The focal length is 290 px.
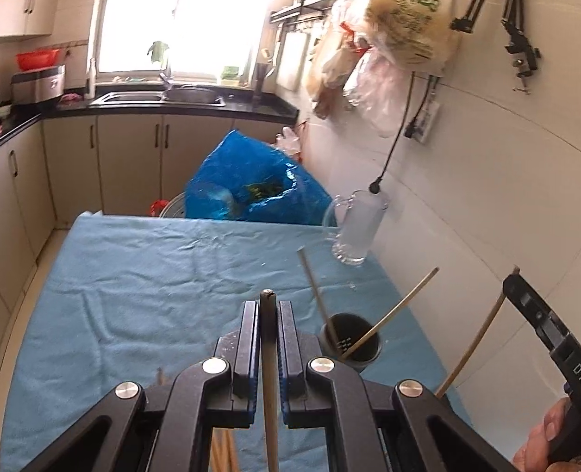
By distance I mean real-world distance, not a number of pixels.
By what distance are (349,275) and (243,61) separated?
1.795 m

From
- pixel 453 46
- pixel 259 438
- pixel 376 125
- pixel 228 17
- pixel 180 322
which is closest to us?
pixel 259 438

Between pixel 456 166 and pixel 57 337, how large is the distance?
831 millimetres

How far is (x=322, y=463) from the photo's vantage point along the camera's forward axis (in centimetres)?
27.2

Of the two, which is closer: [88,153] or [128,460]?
[128,460]

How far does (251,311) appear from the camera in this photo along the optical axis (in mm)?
111

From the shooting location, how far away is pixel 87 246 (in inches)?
17.99

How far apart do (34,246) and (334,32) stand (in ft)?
5.847

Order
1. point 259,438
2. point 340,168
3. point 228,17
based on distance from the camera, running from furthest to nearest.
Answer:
point 228,17, point 340,168, point 259,438

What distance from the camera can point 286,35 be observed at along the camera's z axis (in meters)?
1.475

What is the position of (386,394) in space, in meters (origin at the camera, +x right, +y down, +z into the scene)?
(0.028, 0.045, 0.068)

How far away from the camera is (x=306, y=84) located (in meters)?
1.123

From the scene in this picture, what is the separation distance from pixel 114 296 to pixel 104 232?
18.4 centimetres

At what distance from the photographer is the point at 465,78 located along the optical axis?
490mm

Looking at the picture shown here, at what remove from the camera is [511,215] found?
429 mm

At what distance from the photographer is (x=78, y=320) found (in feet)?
1.092

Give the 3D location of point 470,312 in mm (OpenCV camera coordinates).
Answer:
(394, 163, 513)

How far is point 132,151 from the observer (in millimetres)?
1293

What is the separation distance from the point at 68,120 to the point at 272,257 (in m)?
1.377

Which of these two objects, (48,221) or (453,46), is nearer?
(453,46)

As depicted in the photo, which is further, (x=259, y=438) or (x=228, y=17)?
(x=228, y=17)

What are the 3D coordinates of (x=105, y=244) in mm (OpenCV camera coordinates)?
(-366, 17, 480)

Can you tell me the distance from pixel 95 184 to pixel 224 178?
103.4cm
